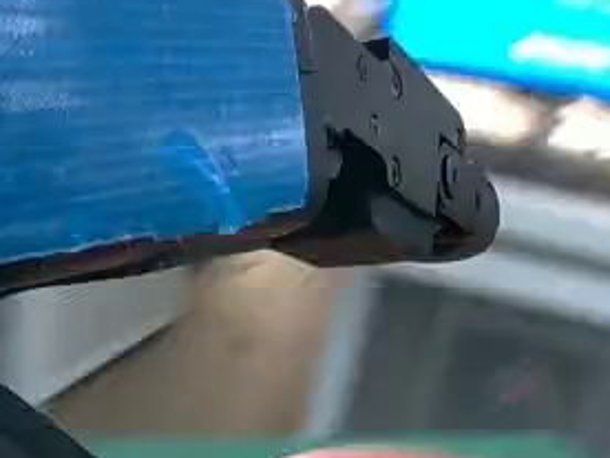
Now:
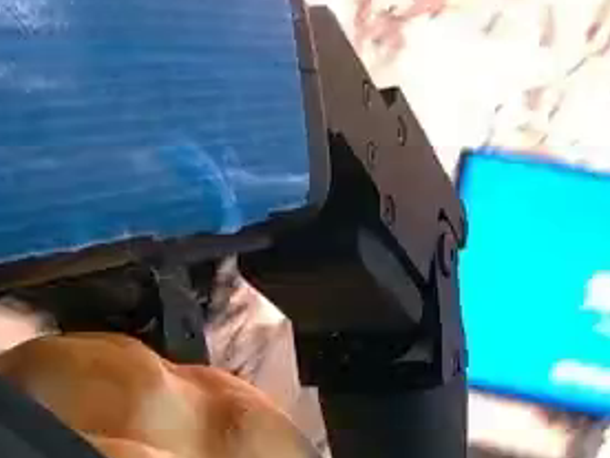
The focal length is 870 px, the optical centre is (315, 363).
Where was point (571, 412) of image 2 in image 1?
[535, 90]
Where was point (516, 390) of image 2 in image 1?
[479, 70]
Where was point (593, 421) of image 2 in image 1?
[558, 97]
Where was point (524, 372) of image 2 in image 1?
[484, 52]
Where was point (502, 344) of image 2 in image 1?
[461, 23]
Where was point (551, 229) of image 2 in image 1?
out of view
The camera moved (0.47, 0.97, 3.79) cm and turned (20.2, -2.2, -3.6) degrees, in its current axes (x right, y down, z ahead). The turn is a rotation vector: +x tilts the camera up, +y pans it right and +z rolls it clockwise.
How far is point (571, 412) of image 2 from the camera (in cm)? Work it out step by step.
In image 1: (535, 90)
Lens distortion: small
With the camera's turn undone = (535, 90) rotated by (-20.2, 2.2, 3.6) degrees = (568, 419)
Parallax in y = 419 - 412 = 7 px, too small to triangulate
Depth ~ 117.7 cm
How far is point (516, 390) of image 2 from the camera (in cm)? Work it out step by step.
In image 1: (479, 70)
Lens distortion: small
With the camera's turn undone = (479, 70) rotated by (-20.2, 2.2, 3.6) degrees = (513, 397)
Parallax in y = 397 - 390 = 7 px, too small to triangulate
Depth ~ 118.6 cm
